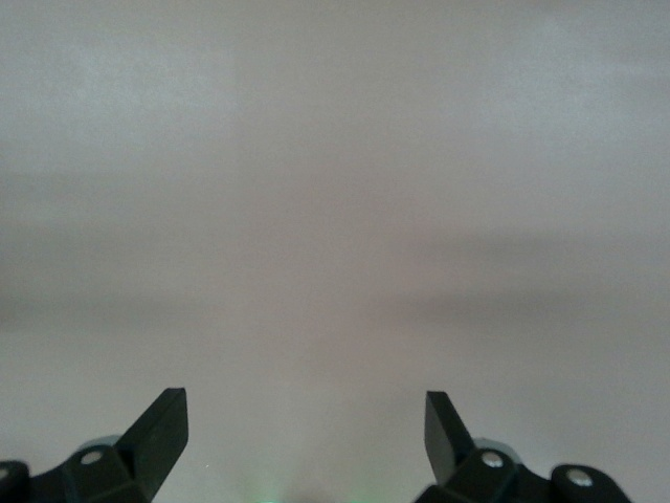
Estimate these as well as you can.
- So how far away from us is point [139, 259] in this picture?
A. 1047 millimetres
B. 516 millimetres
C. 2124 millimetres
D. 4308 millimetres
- B
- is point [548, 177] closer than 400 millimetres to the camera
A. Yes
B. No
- B
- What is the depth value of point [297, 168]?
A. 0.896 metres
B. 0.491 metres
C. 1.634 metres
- B
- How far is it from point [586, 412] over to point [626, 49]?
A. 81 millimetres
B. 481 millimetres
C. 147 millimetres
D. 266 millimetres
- B
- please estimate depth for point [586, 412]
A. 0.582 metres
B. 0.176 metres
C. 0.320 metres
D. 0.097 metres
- A
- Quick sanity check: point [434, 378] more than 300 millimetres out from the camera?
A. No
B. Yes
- B
